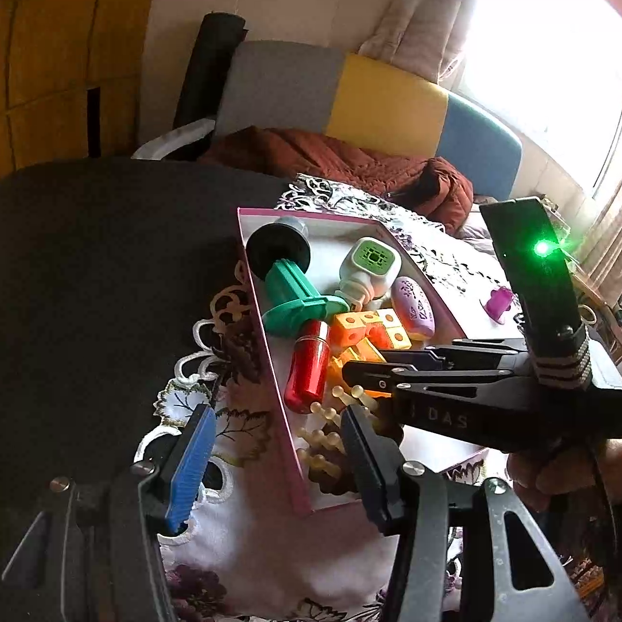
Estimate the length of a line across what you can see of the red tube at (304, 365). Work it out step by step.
Actual size: about 2.4 cm
Edges: (291, 362), (326, 370)
Size in the image = sqrt((326 - 291)^2 + (370 - 362)^2) = 36 px
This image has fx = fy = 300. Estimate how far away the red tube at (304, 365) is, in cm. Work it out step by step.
Depth = focal length * actual size / size in the image = 300 * 2.4 / 36 = 20.0 cm
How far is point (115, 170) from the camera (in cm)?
42.1
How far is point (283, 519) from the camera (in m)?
0.151
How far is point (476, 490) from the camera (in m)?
0.060
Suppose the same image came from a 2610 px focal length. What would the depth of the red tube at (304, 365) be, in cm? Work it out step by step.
Depth = focal length * actual size / size in the image = 2610 * 2.4 / 36 = 174.0 cm
